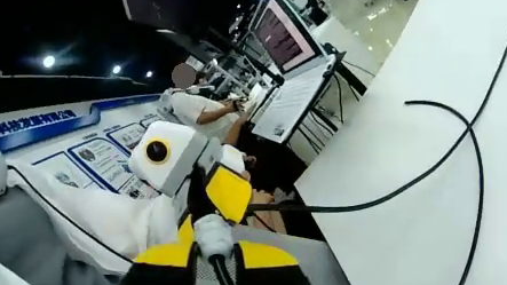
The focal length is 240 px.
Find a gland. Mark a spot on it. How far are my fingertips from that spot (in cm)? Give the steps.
Where the fingertips would meet: pixel (227, 244), depth ≈ 12.5 cm
Gland: pixel (211, 232), depth ≈ 11.8 cm
Forward = object depth − fingertip depth = 11.8 − 12.5 = -0.7 cm
Right of the fingertips ≈ -0.9 cm
Down from the fingertips ≈ -1.1 cm
Distance = √(forward² + right² + down²) = √((-0.7)² + (-0.9)² + (-1.1)²) = 1.6 cm
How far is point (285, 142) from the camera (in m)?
0.52
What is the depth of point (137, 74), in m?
4.33
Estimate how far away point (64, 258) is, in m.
0.23
